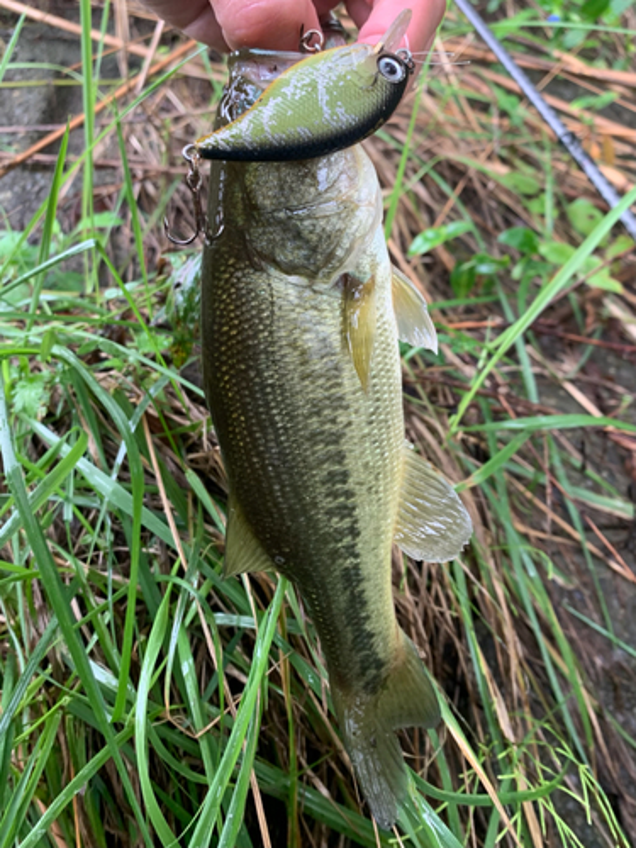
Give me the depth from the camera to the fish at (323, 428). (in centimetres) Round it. Roughly 23 centimetres.
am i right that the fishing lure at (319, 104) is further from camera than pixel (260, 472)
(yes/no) no
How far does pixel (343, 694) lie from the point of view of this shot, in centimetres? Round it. About 25 centimetres from the camera.
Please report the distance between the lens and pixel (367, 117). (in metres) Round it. Around 0.21 metres.
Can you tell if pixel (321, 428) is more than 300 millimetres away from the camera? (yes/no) no
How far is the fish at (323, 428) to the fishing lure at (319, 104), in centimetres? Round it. roughly 9 centimetres
